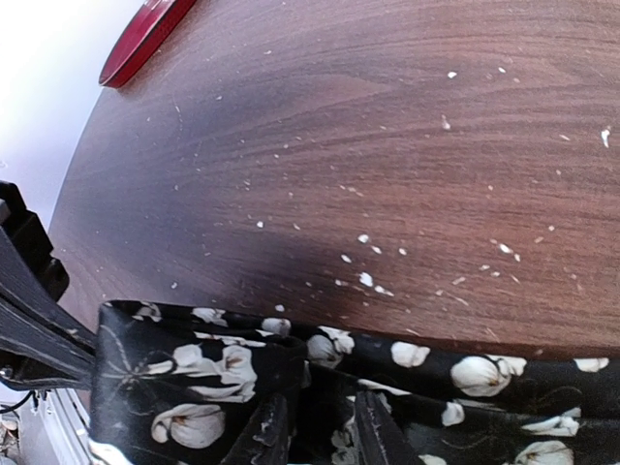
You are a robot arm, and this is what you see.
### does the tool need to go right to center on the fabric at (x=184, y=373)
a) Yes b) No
b

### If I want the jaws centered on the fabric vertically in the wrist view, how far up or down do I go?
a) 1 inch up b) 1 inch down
a

